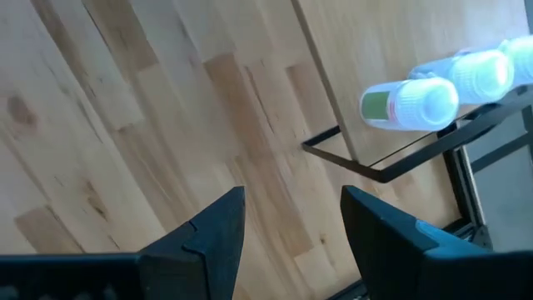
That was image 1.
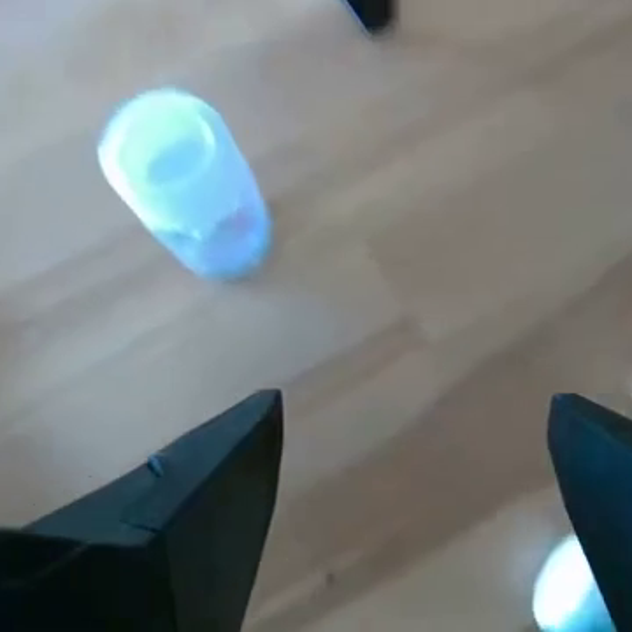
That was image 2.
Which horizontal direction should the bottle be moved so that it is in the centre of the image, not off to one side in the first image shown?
Left.

